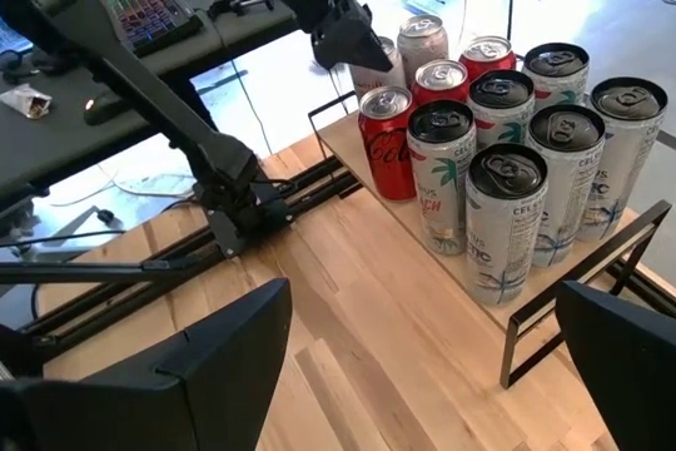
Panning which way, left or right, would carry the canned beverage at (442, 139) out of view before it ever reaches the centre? left
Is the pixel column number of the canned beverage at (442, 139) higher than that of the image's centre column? yes
